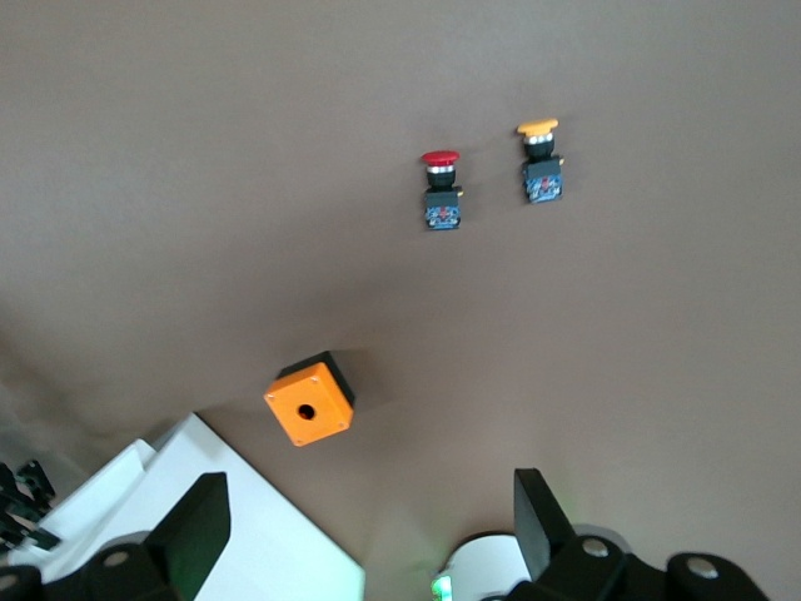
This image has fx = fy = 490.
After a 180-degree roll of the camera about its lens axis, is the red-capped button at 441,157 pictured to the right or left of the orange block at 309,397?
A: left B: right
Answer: A
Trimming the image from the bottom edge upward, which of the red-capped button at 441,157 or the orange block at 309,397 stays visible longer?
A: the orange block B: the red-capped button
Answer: B
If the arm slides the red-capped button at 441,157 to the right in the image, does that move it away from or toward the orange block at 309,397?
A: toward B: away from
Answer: B
